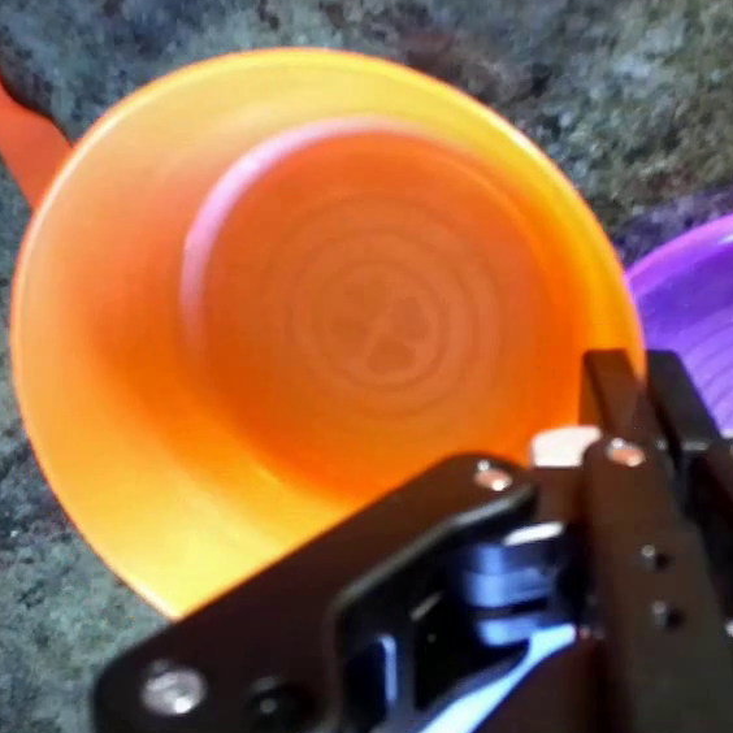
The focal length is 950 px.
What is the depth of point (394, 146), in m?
0.193
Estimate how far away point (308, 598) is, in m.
0.098
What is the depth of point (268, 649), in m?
0.091
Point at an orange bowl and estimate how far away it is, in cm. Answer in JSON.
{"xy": [322, 286], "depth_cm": 20.9}
